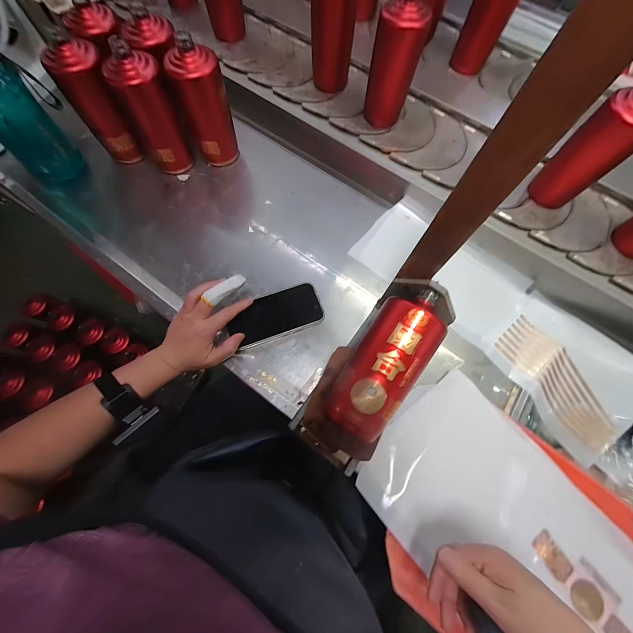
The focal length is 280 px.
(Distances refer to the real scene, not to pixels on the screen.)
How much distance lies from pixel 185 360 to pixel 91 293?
2.979ft

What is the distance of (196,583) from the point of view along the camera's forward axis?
177 mm

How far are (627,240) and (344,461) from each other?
2.021ft

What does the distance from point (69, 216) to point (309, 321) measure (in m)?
0.495

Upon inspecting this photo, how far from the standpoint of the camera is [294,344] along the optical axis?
0.447 meters

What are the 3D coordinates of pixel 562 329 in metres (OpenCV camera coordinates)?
(0.432, 0.022, 0.489)

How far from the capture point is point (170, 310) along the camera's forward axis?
0.448 meters

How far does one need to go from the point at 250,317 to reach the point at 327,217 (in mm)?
257

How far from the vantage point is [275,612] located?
0.205 m

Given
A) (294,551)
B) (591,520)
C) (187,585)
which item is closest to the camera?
(187,585)

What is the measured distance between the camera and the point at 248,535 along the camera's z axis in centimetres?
26.6

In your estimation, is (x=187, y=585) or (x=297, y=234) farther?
(x=297, y=234)

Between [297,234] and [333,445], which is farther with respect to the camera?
[297,234]

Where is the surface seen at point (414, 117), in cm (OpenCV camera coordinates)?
(21.1, -42.9, 59.9)

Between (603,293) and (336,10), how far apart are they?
680 mm

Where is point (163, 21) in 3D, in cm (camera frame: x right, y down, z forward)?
(-25.3, -49.0, 46.2)

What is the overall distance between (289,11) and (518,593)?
3.717 ft

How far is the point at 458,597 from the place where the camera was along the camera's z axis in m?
0.282

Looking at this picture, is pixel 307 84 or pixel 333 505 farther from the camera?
pixel 307 84

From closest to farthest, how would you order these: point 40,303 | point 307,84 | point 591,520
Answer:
point 591,520 → point 307,84 → point 40,303

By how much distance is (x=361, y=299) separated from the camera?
0.486 m

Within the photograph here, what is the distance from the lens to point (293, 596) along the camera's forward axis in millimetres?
225

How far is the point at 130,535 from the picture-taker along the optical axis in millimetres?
197
